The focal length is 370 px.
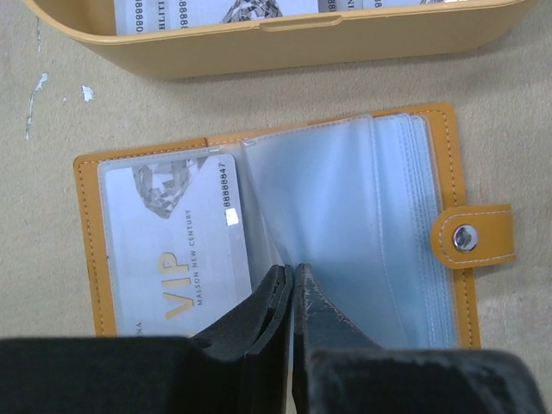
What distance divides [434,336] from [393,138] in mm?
82

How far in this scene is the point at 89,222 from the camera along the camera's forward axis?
0.169 m

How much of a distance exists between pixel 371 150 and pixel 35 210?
149 millimetres

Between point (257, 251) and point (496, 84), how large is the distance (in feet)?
0.389

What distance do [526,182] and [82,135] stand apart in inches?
7.47

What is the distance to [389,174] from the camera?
0.145 meters

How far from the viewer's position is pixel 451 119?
0.145 meters

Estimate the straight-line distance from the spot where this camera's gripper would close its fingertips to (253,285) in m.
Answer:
0.017

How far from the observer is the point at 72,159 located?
17.1 centimetres

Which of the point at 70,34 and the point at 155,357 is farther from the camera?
the point at 70,34

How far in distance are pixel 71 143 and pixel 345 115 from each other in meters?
0.120

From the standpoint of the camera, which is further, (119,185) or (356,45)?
(119,185)

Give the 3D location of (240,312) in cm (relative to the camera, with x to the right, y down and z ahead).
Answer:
(-0.9, 2.6, 9.4)

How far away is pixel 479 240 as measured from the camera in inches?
4.92

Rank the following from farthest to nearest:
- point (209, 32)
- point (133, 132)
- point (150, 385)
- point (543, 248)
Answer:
point (133, 132) > point (543, 248) > point (209, 32) > point (150, 385)

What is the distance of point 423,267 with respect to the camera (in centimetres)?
14.4

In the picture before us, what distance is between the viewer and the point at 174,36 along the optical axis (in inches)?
4.62

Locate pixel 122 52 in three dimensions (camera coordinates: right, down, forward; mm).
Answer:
(-50, -51, 128)

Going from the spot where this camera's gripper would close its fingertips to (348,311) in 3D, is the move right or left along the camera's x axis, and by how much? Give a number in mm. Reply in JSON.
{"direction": "right", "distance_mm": 22}

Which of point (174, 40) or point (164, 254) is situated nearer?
point (174, 40)

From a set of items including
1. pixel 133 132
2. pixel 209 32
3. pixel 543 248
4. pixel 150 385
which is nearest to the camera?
pixel 150 385

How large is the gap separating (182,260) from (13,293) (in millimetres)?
85

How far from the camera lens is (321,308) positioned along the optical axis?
95mm

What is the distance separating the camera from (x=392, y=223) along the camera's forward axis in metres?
0.145

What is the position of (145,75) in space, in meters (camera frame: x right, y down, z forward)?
(-0.051, -0.052, 0.153)

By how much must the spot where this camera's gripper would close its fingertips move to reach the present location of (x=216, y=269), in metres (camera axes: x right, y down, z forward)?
(-0.031, -0.002, 0.002)

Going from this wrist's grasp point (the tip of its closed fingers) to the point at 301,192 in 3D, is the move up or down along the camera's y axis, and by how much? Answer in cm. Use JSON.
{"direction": "up", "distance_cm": 3.2}
